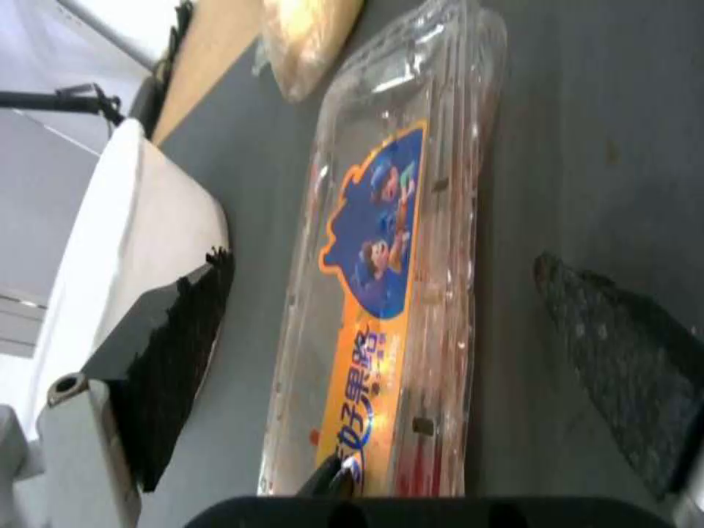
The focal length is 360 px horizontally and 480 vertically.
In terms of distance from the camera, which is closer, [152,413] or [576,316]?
[152,413]

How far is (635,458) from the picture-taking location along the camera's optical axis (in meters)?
0.080

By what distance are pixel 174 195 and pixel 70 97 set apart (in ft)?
1.854

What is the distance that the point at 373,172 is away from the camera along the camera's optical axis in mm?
170

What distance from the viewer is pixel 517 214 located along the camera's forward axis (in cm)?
15.3

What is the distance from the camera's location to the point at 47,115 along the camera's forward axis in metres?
0.960

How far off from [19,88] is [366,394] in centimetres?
111.4

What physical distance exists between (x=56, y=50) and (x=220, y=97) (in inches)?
24.40

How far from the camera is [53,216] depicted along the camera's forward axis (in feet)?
3.107

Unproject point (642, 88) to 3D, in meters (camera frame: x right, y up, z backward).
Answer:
(0.109, 0.050, -0.133)

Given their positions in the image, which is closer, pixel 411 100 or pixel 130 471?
pixel 130 471

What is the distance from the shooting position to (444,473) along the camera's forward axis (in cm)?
11.7

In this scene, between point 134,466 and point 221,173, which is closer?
point 134,466

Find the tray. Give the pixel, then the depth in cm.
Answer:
[176,213], 27.6 cm

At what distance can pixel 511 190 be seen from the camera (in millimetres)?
158

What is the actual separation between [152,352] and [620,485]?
0.451 ft

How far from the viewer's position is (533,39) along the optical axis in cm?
16.8

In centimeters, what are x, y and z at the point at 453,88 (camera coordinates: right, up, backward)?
(4.4, 5.8, -15.5)
